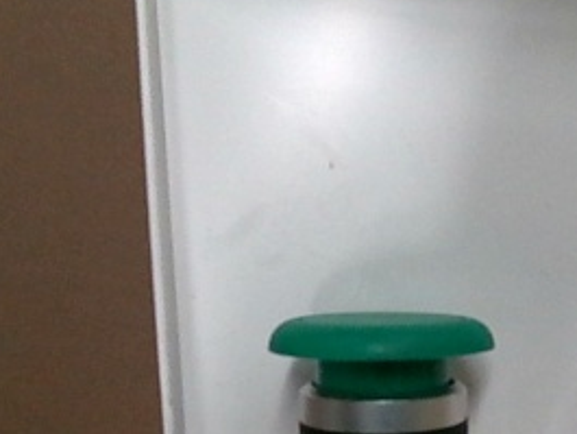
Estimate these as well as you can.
How far apart, point to point, are pixel (573, 214) and the green-capped button located at (384, 341)?
5.4 cm
Depth estimate for the green-capped button located at (384, 341), please.
13.4 cm
How long would a straight line from pixel (538, 206) to pixel (238, 363) be?
6.7 cm
Checking: how far is pixel (573, 214) from my camera right now?
16.2 cm
Does pixel (538, 206) lie beyond 40 cm of the camera?
no
depth from camera for pixel (25, 99)
26.0 cm
